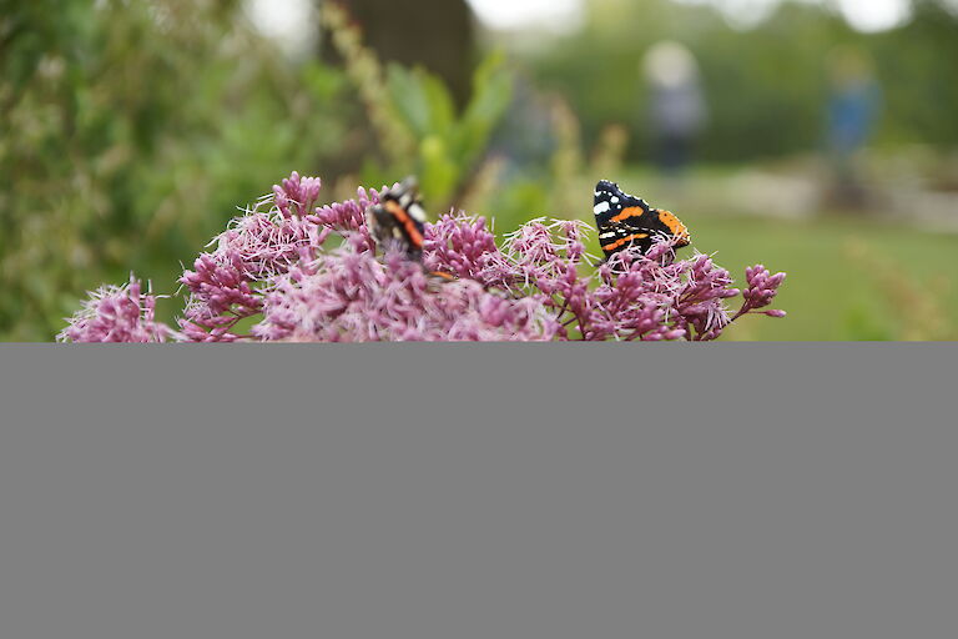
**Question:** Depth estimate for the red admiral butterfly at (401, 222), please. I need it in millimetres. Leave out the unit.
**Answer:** 470

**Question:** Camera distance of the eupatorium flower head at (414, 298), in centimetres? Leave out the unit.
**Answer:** 46.4

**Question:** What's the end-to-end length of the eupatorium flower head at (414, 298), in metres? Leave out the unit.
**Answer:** 0.209

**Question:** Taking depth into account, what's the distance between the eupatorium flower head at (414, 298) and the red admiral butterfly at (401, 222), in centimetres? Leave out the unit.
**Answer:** 2.3

